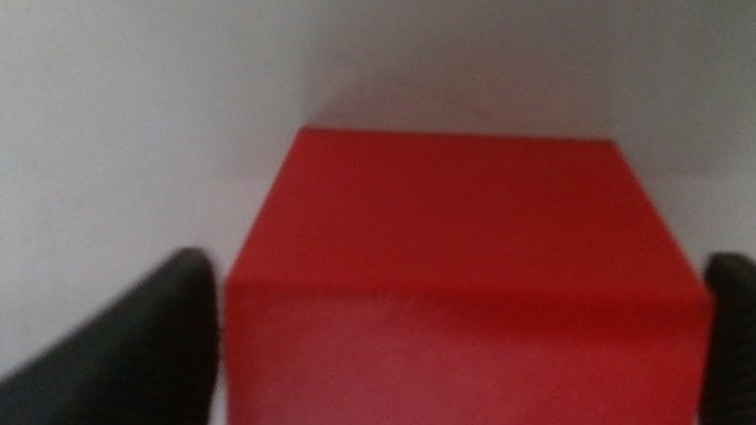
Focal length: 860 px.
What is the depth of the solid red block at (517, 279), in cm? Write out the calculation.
Actual size: about 5.0 cm
Endpoints: (229, 279), (697, 279)
Size in the image = 697 - 229 = 468 px
Depth = focal length * actual size / size in the image = 860 * 5.0 / 468 = 9.2 cm
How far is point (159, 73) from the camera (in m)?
0.129
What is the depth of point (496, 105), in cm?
13.0
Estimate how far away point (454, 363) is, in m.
0.090
